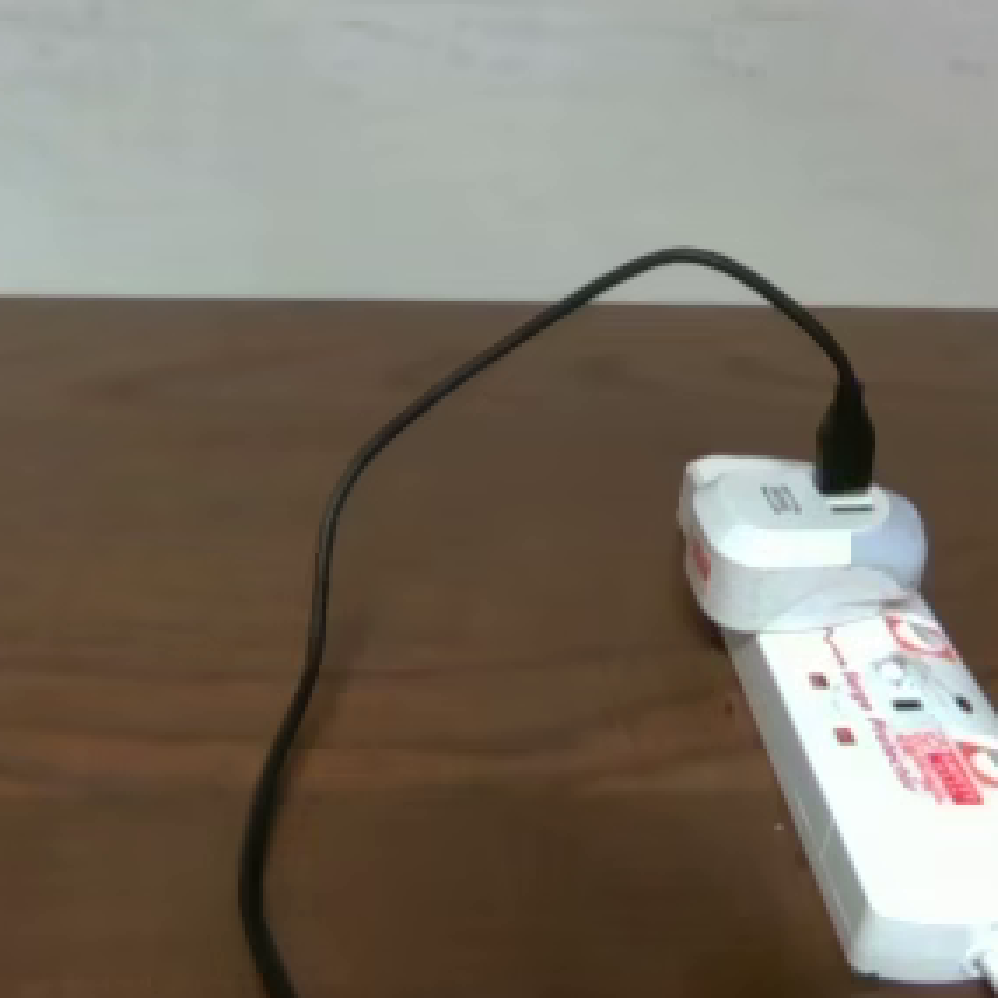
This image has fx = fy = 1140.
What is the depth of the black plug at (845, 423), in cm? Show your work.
True size ≈ 3.4 cm
Opposite edges: (845, 379), (845, 491)
Size in the image = 491 − 379 = 112 px
Distance from the camera = focal length × true size ÷ size in the image = 1140 × 3.4 ÷ 112 = 34.6 cm
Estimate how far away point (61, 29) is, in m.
0.54
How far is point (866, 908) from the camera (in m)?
0.27
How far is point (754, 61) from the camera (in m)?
0.56
